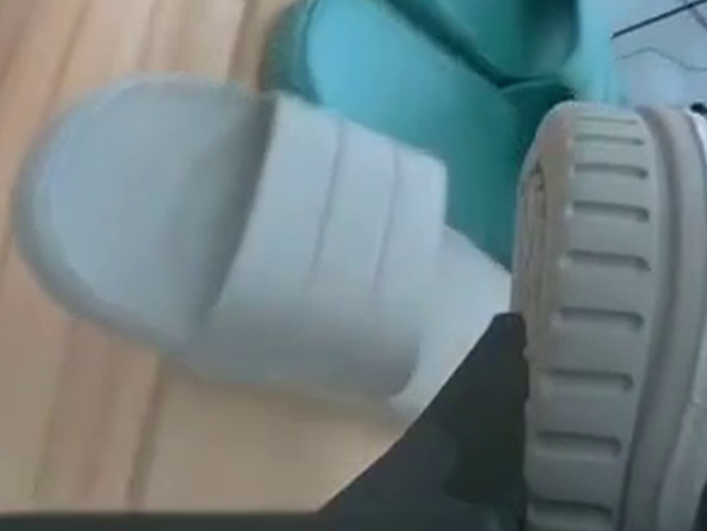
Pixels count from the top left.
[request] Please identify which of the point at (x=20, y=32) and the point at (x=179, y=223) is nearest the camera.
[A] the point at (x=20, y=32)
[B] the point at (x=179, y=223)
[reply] B
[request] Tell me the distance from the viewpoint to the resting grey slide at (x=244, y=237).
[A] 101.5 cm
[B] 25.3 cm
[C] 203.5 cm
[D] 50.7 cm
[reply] B
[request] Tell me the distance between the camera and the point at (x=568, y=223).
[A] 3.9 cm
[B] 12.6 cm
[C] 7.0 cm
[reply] C
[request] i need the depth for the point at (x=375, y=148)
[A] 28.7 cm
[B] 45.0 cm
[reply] A
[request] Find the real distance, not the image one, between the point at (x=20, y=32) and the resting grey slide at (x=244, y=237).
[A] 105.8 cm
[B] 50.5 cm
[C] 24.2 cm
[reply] C
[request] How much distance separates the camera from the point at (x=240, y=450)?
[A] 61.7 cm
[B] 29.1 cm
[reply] B
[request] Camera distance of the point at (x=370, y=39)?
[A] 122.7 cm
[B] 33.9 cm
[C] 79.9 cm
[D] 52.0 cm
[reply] B
